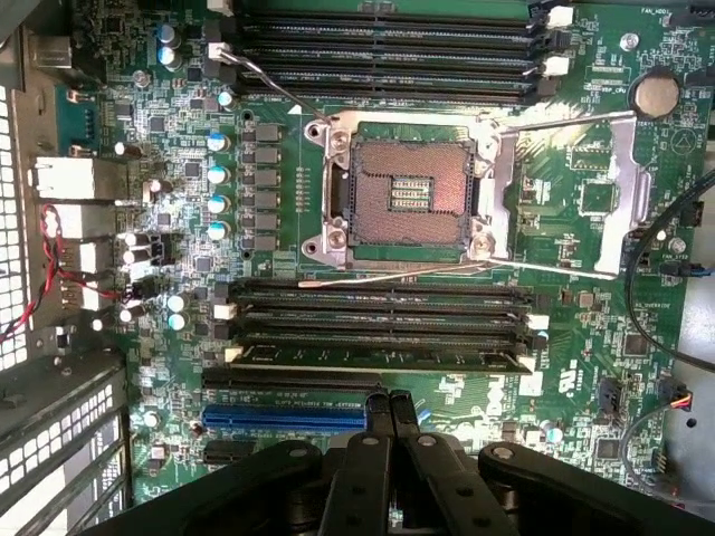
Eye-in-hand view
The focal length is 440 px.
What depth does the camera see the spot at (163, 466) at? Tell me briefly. Roughly 23.4 centimeters from the viewpoint.
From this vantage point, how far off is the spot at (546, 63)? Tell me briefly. Estimated at 19.0 centimeters.
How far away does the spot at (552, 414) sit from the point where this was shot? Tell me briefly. 22.9 centimeters from the camera.
